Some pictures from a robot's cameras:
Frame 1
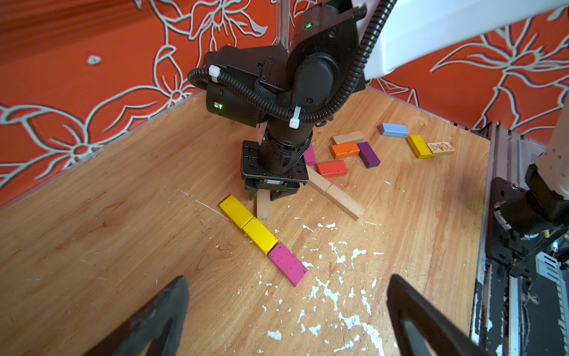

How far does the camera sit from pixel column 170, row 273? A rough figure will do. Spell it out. Three hundred five millimetres.
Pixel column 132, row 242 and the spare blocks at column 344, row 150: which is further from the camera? The spare blocks at column 344, row 150.
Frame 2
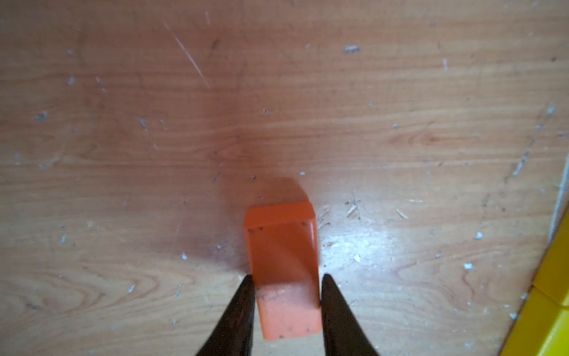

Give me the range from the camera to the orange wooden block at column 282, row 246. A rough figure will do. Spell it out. Eighty-one millimetres.
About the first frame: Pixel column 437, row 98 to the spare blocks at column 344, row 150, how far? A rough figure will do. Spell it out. Four hundred eight millimetres.
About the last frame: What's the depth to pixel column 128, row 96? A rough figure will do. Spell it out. Seventy-five millimetres.
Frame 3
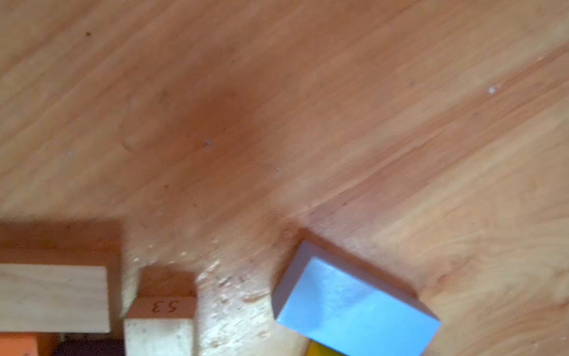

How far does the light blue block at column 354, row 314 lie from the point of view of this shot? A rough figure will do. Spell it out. One hundred thirteen millimetres.
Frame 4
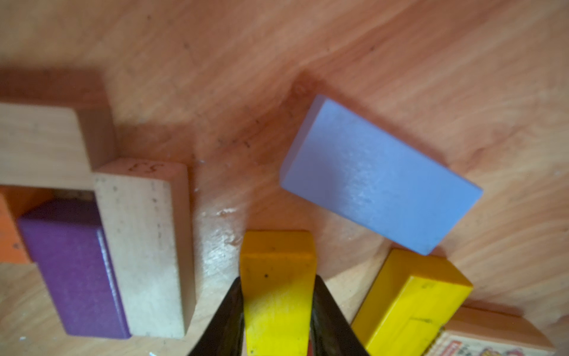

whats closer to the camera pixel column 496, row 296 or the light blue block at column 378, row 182 The light blue block at column 378, row 182.
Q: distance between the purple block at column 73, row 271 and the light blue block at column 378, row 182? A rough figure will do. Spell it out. One hundred eighteen millimetres.
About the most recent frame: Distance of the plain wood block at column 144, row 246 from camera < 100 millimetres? Yes.
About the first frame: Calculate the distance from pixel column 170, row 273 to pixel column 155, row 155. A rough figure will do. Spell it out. Two hundred forty millimetres.
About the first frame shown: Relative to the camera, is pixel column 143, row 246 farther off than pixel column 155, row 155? No.
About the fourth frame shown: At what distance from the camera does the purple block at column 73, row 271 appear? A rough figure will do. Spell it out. Seventy-eight millimetres.
